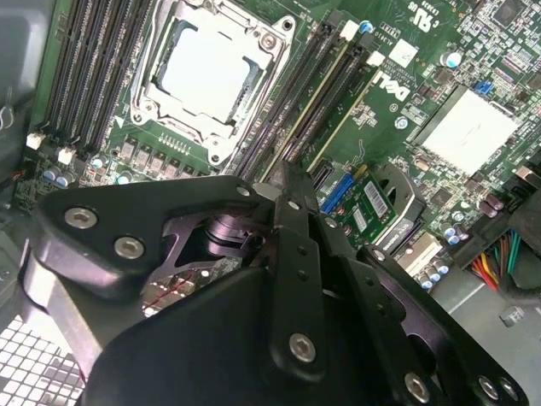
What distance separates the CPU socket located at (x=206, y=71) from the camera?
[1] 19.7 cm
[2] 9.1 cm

1

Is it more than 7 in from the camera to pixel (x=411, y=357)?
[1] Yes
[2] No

2

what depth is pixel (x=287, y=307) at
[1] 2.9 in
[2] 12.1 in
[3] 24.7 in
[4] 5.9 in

1

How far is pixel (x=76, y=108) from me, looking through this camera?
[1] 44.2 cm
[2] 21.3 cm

2

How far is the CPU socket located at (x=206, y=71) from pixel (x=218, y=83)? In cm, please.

0.9 cm

